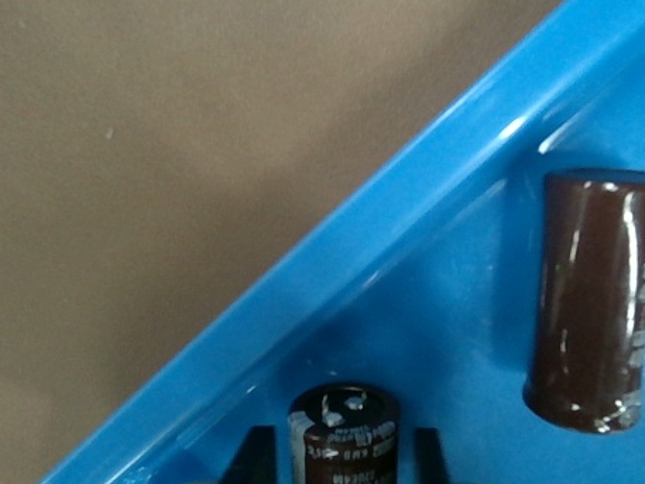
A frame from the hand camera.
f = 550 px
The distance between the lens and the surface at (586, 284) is 11.8 cm.
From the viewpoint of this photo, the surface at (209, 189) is 15.1 cm away.
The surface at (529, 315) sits 14.6 cm from the camera.
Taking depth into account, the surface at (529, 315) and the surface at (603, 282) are 3.2 cm apart.
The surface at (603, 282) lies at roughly 11.7 cm from the camera.
